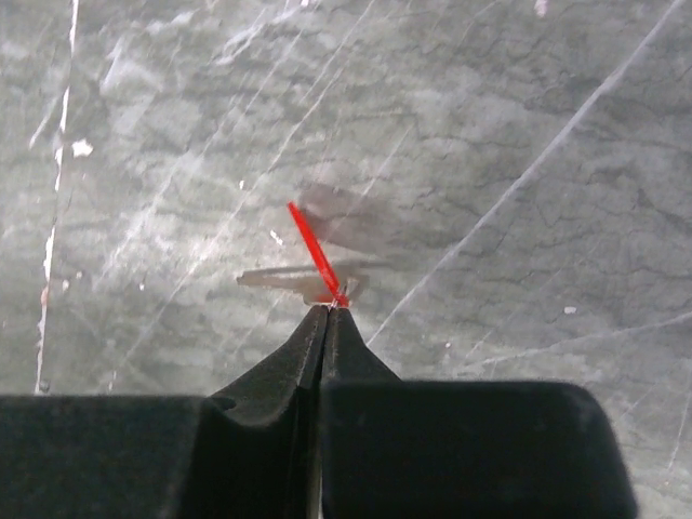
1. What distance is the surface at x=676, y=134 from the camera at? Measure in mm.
Approximately 158mm
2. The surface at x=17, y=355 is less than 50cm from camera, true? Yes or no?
Yes
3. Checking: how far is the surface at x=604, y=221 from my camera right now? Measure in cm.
Approximately 16.9cm
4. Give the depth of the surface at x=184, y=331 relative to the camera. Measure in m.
Approximately 0.203m
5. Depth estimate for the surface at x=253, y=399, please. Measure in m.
Approximately 0.075m
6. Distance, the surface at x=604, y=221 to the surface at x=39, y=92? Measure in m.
Approximately 0.221m
